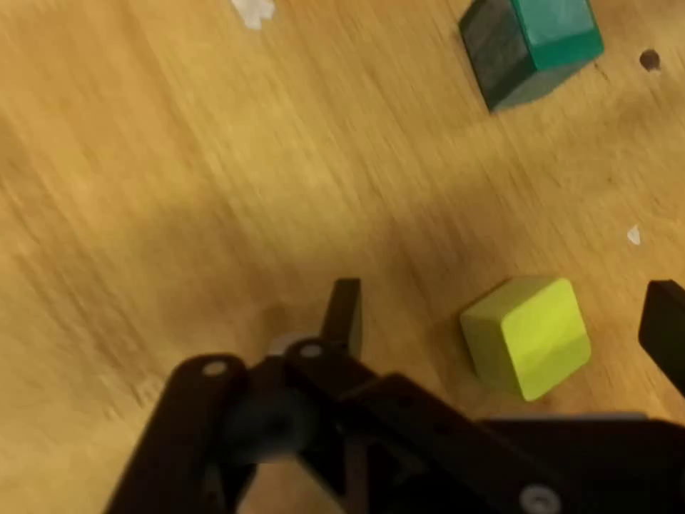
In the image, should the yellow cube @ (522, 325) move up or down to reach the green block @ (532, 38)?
up
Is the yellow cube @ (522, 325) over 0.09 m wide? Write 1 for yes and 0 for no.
0
